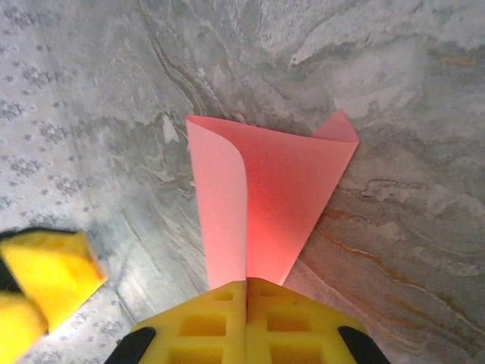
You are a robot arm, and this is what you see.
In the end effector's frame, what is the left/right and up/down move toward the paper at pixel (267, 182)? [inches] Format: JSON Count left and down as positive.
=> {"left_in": -0.3, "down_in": -1.0}
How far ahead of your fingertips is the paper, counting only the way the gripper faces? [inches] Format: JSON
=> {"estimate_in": 1.2}
